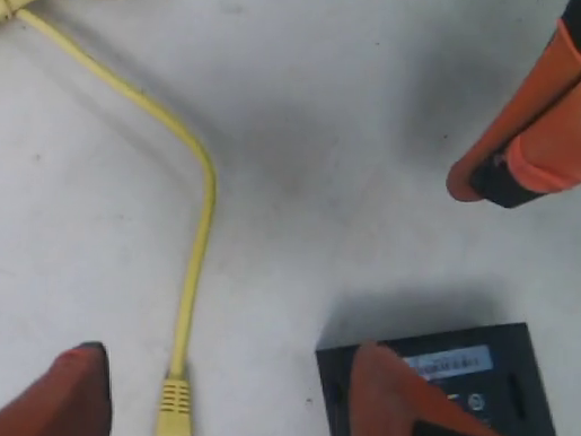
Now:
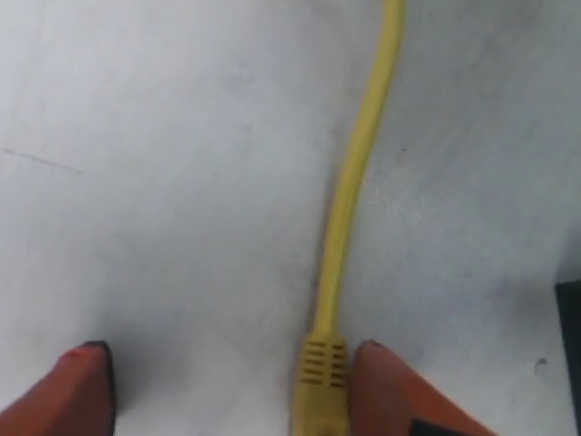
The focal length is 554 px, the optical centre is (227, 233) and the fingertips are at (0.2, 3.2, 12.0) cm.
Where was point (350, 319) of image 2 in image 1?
[190, 371]
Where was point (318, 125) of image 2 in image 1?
[170, 248]
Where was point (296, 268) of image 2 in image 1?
[154, 340]
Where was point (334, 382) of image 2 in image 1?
[182, 410]
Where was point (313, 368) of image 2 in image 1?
[167, 402]
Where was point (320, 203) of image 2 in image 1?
[171, 297]
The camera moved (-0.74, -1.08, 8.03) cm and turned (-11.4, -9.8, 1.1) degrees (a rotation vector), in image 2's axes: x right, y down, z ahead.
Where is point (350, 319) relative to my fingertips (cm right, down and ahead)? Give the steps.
Match in image 1: (190, 371)
Lens distortion: small
Without the rotation = (190, 371) rotated by (11.4, 9.8, -1.1) degrees = (287, 258)
Parallax in x = 287 - 350 = -63 px
Pixels from centre = 287 - 227 = 60 px
Depth = (focal length * move right - pixels from centre * move ahead) / parallax = (554 * (-0.74) - 60 * 8.03) / (-63) = (-409.96 - 481.8) / (-63) = -891.76 / (-63) = 14.2 cm
Right of the camera = (x - centre x) * depth / focal length = (350 - 227) * 14.2 / 554 = 3.2 cm
Down from the camera = (y - centre y) * depth / focal length = (319 - 233) * 14.2 / 554 = 2.2 cm
Offset = (right, down, depth) - fingertips = (3.2, 2.2, 14.2) - (0.2, 3.2, 12.0) = (3.0, -1.0, 2.2) cm
Between the fingers? no
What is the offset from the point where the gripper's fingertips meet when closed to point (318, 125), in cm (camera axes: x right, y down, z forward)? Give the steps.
Match in image 1: (170, 248)
Lens distortion: small
Without the rotation = (170, 248) rotated by (11.4, 9.8, -1.1) degrees = (264, 137)
Parallax in x = 264 - 318 = -54 px
Pixels from centre = 264 - 227 = 37 px
Depth = (focal length * move right - pixels from centre * move ahead) / parallax = (554 * (-0.74) - 37 * 8.03) / (-54) = (-409.96 - 297.11) / (-54) = -707.07 / (-54) = 13.1 cm
Right of the camera = (x - centre x) * depth / focal length = (318 - 227) * 13.1 / 554 = 2.2 cm
Down from the camera = (y - centre y) * depth / focal length = (125 - 233) * 13.1 / 554 = -2.6 cm
Offset = (right, down, depth) - fingertips = (2.2, -2.6, 13.1) - (0.2, 3.2, 12.0) = (2.0, -5.8, 1.1) cm
Between the fingers? no
